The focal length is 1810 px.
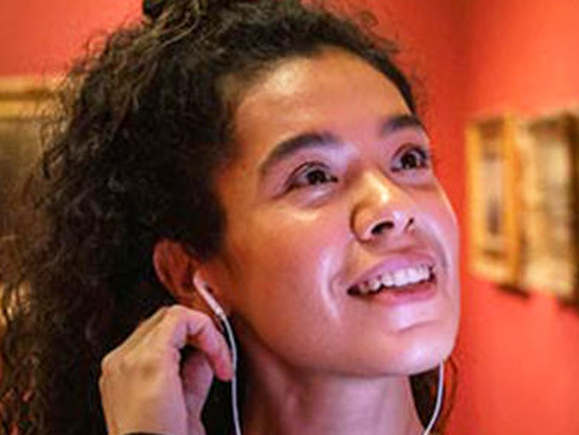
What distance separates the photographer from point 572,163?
16.8 feet

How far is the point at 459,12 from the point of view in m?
7.25

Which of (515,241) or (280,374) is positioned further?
(515,241)

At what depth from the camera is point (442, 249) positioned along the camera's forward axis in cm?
163

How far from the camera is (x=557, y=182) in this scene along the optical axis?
5.33 metres

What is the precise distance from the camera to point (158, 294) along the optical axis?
6.00 ft

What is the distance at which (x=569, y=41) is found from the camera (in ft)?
18.0

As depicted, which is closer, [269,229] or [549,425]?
[269,229]

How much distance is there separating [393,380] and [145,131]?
1.13ft

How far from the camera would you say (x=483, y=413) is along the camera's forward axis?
22.5 ft

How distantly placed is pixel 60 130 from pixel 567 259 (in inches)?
136

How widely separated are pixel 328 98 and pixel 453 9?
5.67m

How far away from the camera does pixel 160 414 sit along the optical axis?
5.15 feet

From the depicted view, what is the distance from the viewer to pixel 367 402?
1724mm

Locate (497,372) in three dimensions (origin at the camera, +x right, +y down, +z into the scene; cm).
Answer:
(76, 57, 664)

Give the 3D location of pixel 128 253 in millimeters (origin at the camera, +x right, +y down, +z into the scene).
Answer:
(-164, 37, 1837)

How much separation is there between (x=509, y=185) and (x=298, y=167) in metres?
4.44

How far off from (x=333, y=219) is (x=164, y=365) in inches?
7.9

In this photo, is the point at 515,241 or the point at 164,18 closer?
the point at 164,18

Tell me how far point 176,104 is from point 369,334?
31 centimetres

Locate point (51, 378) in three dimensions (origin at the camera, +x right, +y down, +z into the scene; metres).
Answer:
(-0.25, 0.17, 1.89)
